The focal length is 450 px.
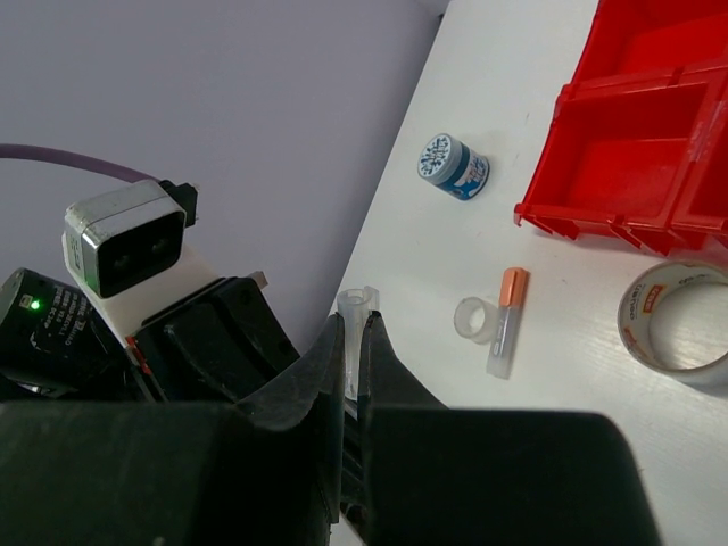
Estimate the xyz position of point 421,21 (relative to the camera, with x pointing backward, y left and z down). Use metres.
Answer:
(-0.859, -0.092, -0.482)

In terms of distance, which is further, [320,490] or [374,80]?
[374,80]

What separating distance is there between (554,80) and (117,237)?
1.754 feet

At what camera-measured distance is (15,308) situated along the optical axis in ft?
0.715

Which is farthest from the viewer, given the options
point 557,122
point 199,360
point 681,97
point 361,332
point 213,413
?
point 557,122

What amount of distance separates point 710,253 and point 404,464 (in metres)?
0.409

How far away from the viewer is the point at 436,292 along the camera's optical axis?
59.3 centimetres

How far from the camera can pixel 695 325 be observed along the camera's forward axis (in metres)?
0.339

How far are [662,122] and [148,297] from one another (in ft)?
1.368

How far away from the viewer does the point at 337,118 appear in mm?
807

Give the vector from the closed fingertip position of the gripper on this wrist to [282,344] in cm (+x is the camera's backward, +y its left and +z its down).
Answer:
(-7.3, 4.0, 1.8)

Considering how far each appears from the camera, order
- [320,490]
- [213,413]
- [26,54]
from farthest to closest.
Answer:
[26,54] → [320,490] → [213,413]

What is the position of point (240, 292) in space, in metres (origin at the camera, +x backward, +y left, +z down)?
(-0.221, 0.066, 0.012)

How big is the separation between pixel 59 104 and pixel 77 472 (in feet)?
2.451

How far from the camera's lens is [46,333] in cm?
22.5

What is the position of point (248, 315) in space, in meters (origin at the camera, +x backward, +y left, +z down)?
(-0.218, 0.061, 0.023)

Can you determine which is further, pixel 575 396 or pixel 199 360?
pixel 575 396

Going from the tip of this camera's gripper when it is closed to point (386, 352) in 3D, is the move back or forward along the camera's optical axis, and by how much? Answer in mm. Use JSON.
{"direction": "back", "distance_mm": 40}

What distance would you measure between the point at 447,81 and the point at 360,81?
0.563 feet

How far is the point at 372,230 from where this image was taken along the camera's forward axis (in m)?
0.778

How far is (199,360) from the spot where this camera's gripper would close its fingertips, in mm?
88

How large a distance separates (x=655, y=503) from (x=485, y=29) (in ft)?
2.175

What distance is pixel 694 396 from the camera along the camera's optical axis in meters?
0.326

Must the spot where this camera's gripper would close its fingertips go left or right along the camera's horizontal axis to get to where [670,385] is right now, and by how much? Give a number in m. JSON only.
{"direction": "right", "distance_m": 0.234}

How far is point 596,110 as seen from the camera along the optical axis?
0.408 m

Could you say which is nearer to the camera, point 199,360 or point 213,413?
point 213,413

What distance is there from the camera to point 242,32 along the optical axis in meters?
0.708
